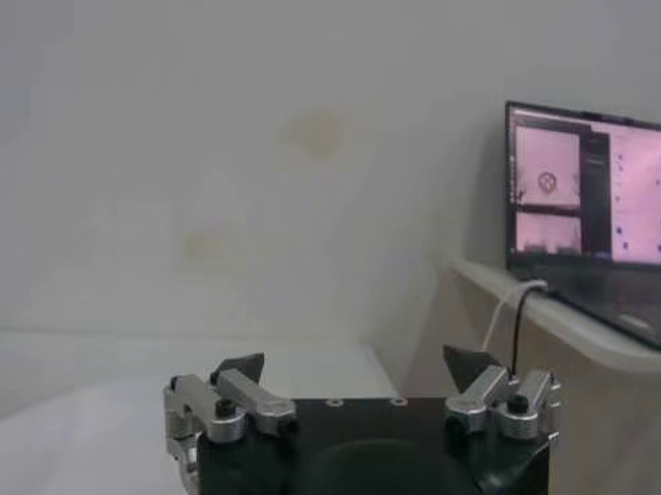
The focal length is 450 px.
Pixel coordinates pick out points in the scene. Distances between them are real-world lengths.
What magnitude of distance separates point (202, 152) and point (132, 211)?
0.429ft

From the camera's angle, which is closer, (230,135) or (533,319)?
(533,319)

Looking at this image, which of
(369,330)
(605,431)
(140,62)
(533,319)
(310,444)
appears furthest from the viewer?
(605,431)

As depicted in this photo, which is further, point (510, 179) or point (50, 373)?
point (510, 179)

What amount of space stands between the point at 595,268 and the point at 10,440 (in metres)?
0.741

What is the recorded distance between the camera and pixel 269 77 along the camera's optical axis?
63.9 cm

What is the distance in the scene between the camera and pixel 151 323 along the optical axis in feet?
2.175

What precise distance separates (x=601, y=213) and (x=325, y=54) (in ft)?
1.577

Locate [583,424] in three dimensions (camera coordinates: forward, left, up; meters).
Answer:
(0.802, -0.469, -0.327)

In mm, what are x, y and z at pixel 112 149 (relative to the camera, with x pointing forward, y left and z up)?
(622, 304, 136)

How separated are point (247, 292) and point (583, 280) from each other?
1.559 ft

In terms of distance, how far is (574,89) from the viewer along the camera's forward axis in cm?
71.9

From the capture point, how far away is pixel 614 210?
2.223ft

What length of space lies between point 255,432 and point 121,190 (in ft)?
1.873

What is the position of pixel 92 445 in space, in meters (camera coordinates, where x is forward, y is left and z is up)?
(0.418, 0.227, -0.189)

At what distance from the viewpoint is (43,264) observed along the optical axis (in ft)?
2.055

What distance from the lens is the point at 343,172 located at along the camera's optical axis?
67.8cm

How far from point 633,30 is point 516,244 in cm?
42.7

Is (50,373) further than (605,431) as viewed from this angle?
No

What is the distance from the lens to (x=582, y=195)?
67.0 cm

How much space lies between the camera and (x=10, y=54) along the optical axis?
0.585 meters

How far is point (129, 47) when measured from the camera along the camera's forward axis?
0.609 m

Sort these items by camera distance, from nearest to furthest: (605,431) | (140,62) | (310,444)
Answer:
(310,444)
(140,62)
(605,431)
